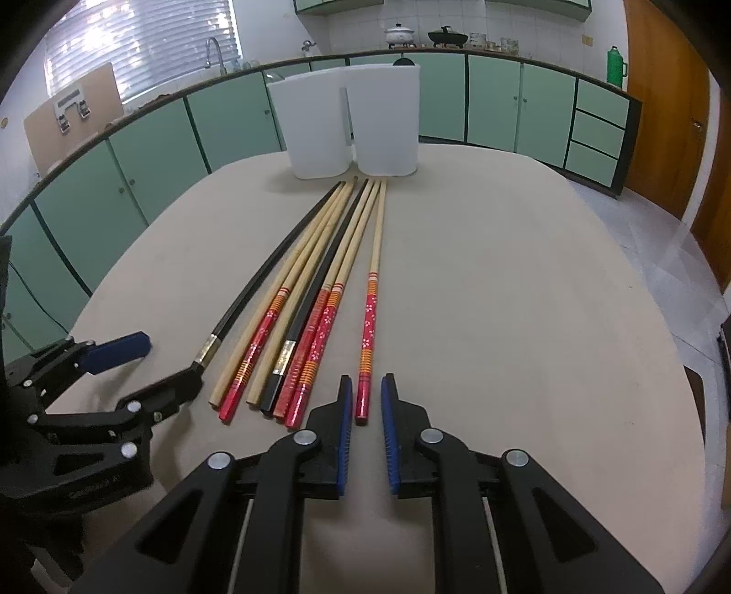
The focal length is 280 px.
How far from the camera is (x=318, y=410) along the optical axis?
0.311ft

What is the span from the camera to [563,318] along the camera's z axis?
0.14 meters

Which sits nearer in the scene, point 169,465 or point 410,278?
point 169,465

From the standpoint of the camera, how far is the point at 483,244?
0.18 metres

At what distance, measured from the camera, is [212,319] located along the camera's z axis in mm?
165

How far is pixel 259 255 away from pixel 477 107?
6.564ft

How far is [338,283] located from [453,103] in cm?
204.9

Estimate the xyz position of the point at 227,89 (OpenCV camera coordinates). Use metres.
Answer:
(-0.730, -1.163, 0.992)

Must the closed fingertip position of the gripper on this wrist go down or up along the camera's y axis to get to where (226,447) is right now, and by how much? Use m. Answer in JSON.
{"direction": "down", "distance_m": 0.028}

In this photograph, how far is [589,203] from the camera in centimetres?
118.7

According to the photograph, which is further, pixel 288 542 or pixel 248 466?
pixel 248 466

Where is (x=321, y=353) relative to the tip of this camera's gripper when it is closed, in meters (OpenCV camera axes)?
(-0.023, -0.015, 0.010)

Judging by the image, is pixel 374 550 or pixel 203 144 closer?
pixel 374 550

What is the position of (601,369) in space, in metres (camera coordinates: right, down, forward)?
(0.129, 0.032, 0.111)

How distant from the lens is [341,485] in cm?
6.3

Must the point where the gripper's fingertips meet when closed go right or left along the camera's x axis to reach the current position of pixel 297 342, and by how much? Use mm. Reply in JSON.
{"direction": "left", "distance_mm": 37}

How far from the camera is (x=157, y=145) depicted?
0.87 m

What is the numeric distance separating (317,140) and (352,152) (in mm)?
52

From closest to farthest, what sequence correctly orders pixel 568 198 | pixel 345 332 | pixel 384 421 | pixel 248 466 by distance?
pixel 248 466 < pixel 384 421 < pixel 345 332 < pixel 568 198

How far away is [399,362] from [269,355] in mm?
66

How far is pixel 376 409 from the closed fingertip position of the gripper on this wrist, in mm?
13

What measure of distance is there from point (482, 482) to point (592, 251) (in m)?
0.21

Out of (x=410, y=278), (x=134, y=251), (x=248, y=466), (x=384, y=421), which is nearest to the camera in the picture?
(x=248, y=466)

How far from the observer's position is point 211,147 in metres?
1.12

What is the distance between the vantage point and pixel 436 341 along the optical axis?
138 millimetres

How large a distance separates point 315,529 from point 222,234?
249 mm

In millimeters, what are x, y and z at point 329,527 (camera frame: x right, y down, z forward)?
(-15, 86, 86)
